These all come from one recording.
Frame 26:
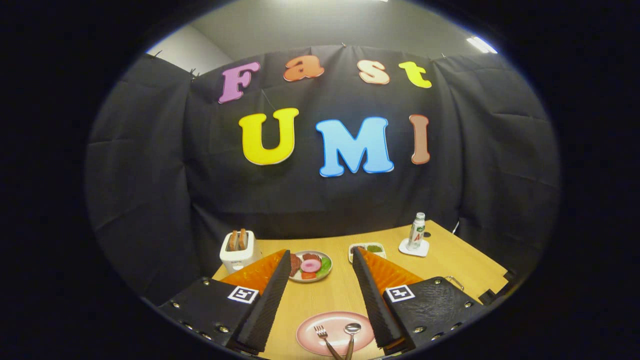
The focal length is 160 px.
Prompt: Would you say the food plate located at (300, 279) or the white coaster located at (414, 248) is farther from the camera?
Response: white coaster

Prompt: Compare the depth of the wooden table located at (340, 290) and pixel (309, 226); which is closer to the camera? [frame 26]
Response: wooden table located at (340, 290)

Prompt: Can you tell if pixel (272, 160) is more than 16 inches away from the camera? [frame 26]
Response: Yes.

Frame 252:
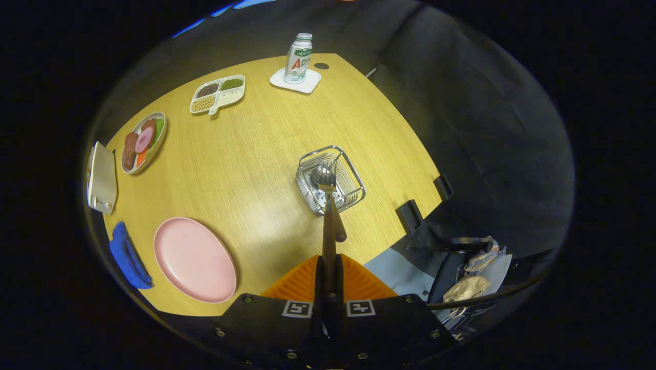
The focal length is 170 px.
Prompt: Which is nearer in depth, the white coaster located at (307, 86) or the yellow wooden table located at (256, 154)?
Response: yellow wooden table

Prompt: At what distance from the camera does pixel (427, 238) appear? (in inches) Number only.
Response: 51.6

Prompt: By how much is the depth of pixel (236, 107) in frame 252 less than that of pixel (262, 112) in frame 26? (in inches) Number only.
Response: 13.2

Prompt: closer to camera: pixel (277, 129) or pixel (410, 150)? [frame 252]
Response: pixel (277, 129)

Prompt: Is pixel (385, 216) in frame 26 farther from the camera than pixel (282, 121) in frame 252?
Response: Yes.

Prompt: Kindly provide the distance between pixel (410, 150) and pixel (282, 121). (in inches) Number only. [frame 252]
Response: 14.9

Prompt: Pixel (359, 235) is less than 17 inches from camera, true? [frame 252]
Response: Yes.

